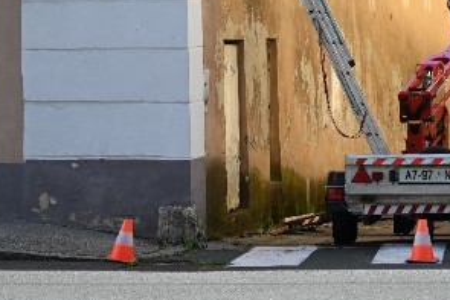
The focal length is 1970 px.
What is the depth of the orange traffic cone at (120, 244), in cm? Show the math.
Endpoints: (125, 218), (124, 263)
Actual size: about 34.0 cm
Size in the image = sqrt((125 - 124)^2 + (263 - 218)^2) = 45 px
Distance from the camera = focal length * actual size / size in the image = 1970 * 34.0 / 45 = 1488.4 cm
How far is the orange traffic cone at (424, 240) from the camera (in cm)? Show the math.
Endpoints: (422, 218), (422, 263)
Actual size: about 34.3 cm
Size in the image = 263 - 218 = 45 px
Distance from the camera = focal length * actual size / size in the image = 1970 * 34.3 / 45 = 1501.6 cm
